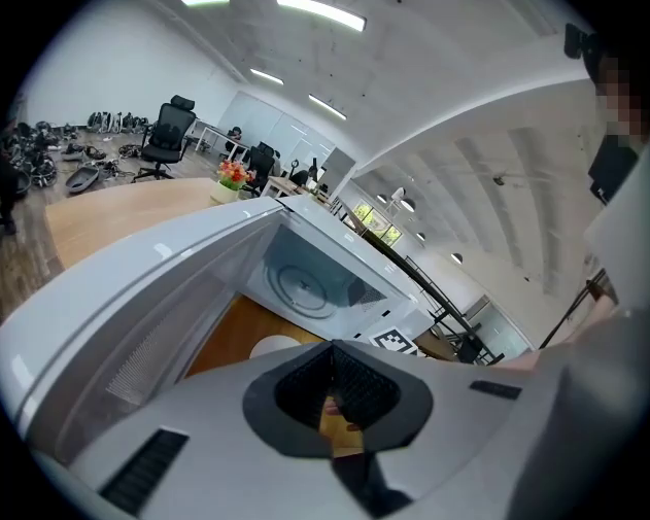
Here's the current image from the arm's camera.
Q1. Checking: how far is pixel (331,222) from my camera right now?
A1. 385 mm.

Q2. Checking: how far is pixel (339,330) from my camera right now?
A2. 409 mm.

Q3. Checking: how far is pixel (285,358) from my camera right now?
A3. 77 mm.

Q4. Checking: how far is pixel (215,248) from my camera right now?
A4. 101 mm.

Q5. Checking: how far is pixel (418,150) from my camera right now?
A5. 1496 mm.

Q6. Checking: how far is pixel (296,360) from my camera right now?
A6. 76 mm.

